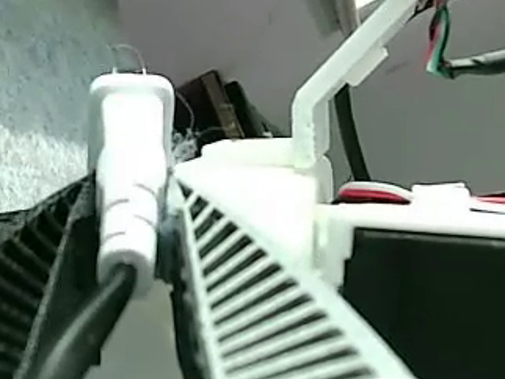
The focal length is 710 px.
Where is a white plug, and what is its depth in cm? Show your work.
Pixel: (130, 132)
Endpoints: (96, 187), (165, 187)
Size in the image = 165 - 96 = 69 px
Actual size ≈ 1.2 cm
Distance = focal length × actual size / size in the image = 710 × 1.2 / 69 = 12.3 cm
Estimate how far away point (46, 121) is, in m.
0.407
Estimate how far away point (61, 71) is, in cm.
46.4
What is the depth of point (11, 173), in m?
0.342
